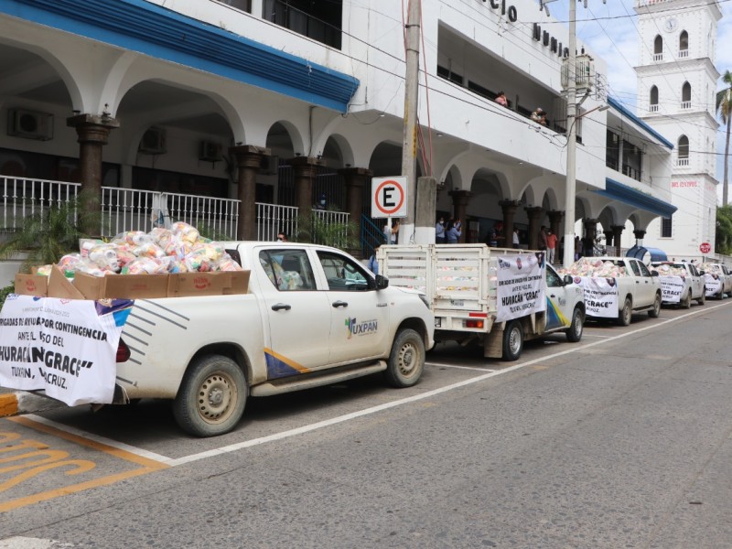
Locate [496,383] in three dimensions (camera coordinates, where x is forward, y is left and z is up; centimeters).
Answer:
(890, -173, -145)

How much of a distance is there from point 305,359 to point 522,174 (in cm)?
2081

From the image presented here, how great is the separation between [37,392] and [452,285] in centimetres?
613

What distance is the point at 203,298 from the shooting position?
598 centimetres

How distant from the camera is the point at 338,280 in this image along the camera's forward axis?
25.1ft

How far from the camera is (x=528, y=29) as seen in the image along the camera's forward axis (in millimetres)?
23188

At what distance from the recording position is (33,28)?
10.9m

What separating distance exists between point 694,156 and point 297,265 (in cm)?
5875

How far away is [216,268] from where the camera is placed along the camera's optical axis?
6.28 m

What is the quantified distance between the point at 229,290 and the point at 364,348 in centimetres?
208

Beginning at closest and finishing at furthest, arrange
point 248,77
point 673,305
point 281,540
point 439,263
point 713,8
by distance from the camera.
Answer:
point 281,540 < point 439,263 < point 248,77 < point 673,305 < point 713,8

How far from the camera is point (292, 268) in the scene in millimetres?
7074

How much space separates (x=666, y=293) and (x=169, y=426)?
67.7 feet

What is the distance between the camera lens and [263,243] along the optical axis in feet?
22.6

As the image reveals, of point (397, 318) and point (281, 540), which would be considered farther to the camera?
point (397, 318)

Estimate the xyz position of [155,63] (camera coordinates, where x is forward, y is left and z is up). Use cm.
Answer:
(1280, 402, 402)

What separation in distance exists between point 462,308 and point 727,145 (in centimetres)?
6457

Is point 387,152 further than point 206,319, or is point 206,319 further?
point 387,152

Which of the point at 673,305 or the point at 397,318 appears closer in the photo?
the point at 397,318

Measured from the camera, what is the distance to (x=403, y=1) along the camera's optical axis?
16516 mm

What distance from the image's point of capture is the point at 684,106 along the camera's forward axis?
56.8m

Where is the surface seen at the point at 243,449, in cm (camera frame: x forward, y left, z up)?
(572, 104, -149)

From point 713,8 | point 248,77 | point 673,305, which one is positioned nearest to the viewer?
point 248,77
